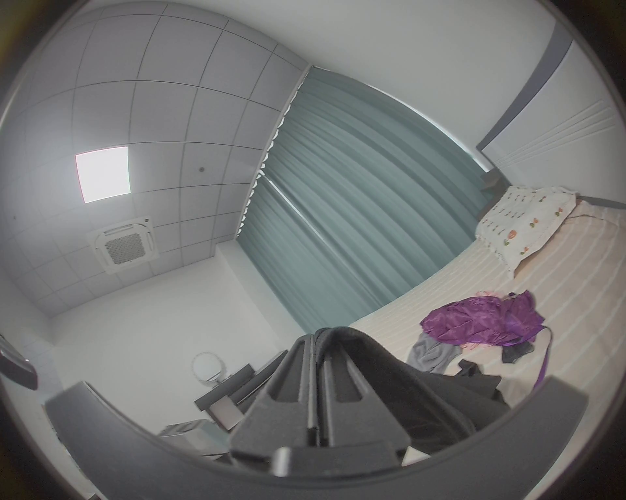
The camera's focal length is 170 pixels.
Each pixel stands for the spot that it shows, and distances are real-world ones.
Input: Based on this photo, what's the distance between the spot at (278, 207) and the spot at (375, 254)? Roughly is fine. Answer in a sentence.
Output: I'd say 1.5 m.
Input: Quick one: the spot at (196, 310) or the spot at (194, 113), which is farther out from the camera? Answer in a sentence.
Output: The spot at (196, 310) is further.
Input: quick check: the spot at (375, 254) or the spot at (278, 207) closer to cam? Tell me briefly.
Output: The spot at (375, 254).
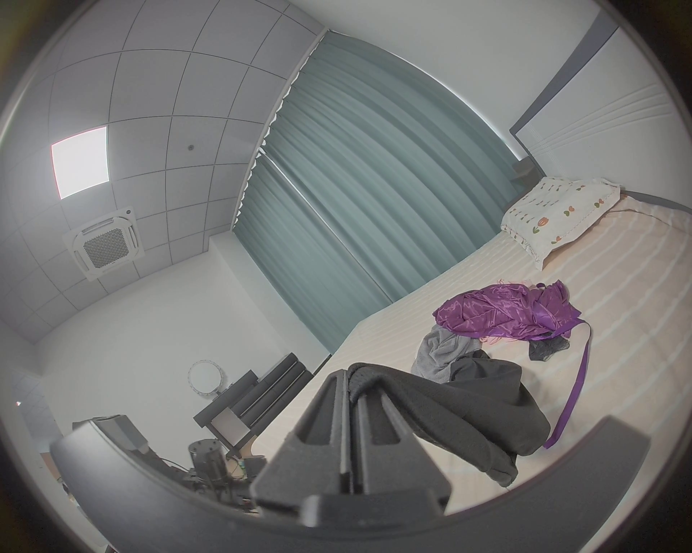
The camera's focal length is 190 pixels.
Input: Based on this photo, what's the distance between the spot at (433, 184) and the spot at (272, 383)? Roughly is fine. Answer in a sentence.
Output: I'd say 3.0 m.
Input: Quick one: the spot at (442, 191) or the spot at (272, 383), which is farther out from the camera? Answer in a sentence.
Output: The spot at (272, 383) is further.
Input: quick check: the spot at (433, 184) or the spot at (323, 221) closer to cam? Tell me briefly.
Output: The spot at (433, 184).
